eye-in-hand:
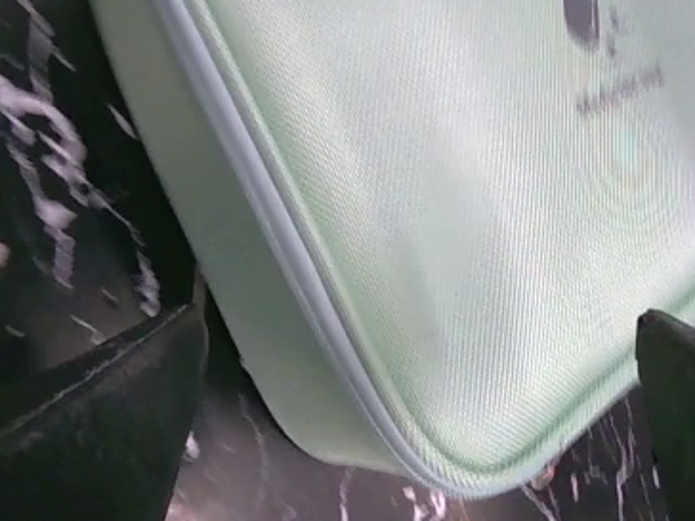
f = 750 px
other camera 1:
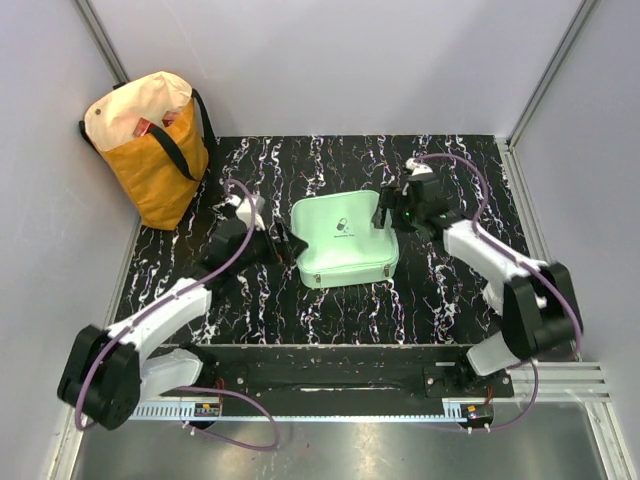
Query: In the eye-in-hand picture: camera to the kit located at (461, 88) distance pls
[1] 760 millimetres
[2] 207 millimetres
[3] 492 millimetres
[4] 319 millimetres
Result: 2
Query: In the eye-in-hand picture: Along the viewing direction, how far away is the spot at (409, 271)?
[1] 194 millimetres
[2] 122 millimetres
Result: 1
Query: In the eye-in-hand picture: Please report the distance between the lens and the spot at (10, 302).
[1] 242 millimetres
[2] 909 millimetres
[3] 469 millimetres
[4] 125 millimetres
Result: 1
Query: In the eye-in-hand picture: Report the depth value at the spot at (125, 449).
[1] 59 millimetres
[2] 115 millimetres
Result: 2
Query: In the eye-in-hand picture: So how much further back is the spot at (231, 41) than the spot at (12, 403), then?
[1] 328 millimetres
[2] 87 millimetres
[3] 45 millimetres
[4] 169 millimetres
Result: 2
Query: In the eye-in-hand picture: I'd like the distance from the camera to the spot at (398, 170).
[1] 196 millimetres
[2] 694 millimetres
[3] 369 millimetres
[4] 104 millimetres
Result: 1
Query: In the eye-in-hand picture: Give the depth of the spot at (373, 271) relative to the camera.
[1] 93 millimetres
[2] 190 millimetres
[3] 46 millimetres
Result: 2
